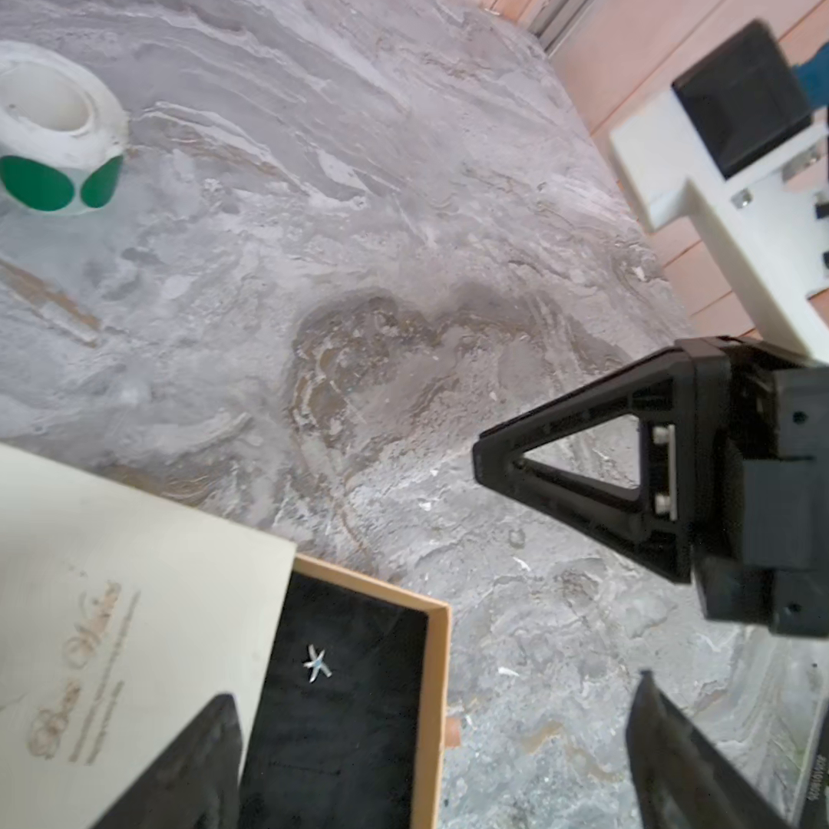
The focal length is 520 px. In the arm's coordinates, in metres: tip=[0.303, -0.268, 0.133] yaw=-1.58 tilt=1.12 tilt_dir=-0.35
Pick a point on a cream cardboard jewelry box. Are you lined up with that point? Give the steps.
Cream cardboard jewelry box: at (29, 636)
Where the gripper would land if lowered vertically: (239, 727)
Gap right in the picture ~ -0.066 m
Gap up in the picture ~ 0.017 m
Picture right, in the arm's axes = (cos(yaw), sin(yaw)) = (cos(-1.58), sin(-1.58)) = (-0.009, -1.000)
Picture up, in the arm's axes = (-sin(yaw), cos(yaw)) = (1.000, -0.009)
Move = gap right * picture right + gap up * picture up = -0.066 * (-0.009, -1.000) + 0.017 * (1.000, -0.009) = (0.018, 0.066) m
Target = tip + move = (0.303, -0.268) + (0.018, 0.066) = (0.321, -0.202) m
Distance to move = sqrt(0.018**2 + 0.066**2) = 0.068 m
Lined up (within 0.02 m)? 0.068 >= 0.02, so no
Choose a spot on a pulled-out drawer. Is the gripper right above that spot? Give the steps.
Pulled-out drawer: at (351, 708)
Where the gripper would land if lowered vertically: (239, 727)
Gap right in the picture ~ 0.038 m
Gap up in the picture ~ 0.006 m
Picture right, in the arm's axes = (cos(yaw), sin(yaw)) = (cos(-1.58), sin(-1.58)) = (-0.009, -1.000)
Picture up, in the arm's axes = (-sin(yaw), cos(yaw)) = (1.000, -0.009)
Move = gap right * picture right + gap up * picture up = 0.038 * (-0.009, -1.000) + 0.006 * (1.000, -0.009) = (0.006, -0.038) m
Target = tip + move = (0.303, -0.268) + (0.006, -0.038) = (0.309, -0.306) m
Distance to move = sqrt(0.006**2 + (-0.038)**2) = 0.038 m
Lined up (within 0.02 m)? 0.038 >= 0.02, so no
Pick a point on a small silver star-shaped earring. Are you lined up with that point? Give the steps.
Small silver star-shaped earring: at (316, 662)
Where the gripper would land if lowered vertically: (239, 727)
Gap right in the picture ~ 0.023 m
Gap up in the picture ~ 0.020 m
Picture right, in the arm's axes = (cos(yaw), sin(yaw)) = (cos(-1.58), sin(-1.58)) = (-0.009, -1.000)
Picture up, in the arm's axes = (-sin(yaw), cos(yaw)) = (1.000, -0.009)
Move = gap right * picture right + gap up * picture up = 0.023 * (-0.009, -1.000) + 0.020 * (1.000, -0.009) = (0.020, -0.023) m
Target = tip + move = (0.303, -0.268) + (0.020, -0.023) = (0.323, -0.291) m
Distance to move = sqrt(0.020**2 + (-0.023)**2) = 0.030 m
Lined up (within 0.02 m)? 0.030 >= 0.02, so no
